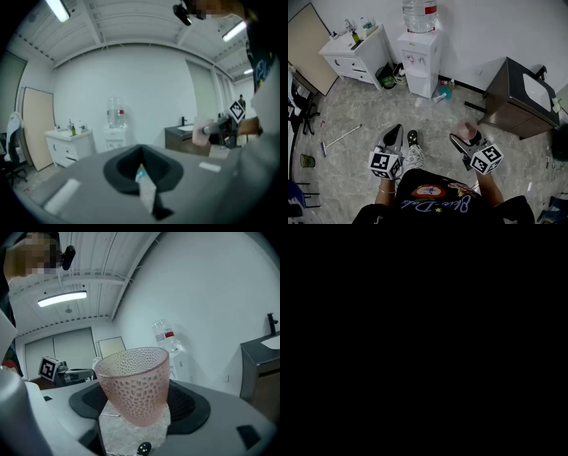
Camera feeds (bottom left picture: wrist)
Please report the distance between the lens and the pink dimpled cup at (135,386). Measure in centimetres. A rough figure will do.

5 centimetres.

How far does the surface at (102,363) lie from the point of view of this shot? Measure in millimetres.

84 millimetres.

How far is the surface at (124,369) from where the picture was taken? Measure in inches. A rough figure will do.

4 inches.

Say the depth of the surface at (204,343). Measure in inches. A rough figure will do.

28 inches.

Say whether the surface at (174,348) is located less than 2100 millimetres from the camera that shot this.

Yes.

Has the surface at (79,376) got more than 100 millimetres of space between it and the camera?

Yes.

